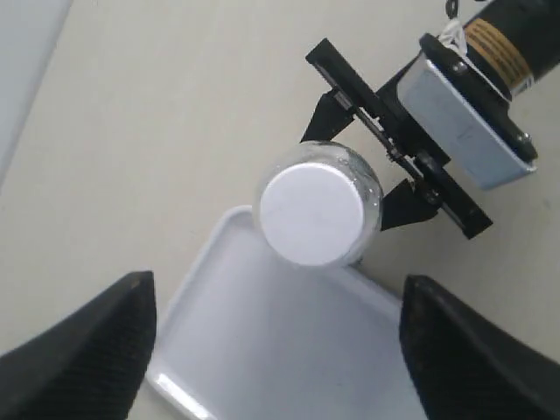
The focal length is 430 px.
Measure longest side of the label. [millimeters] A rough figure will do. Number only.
49
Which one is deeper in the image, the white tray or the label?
white tray
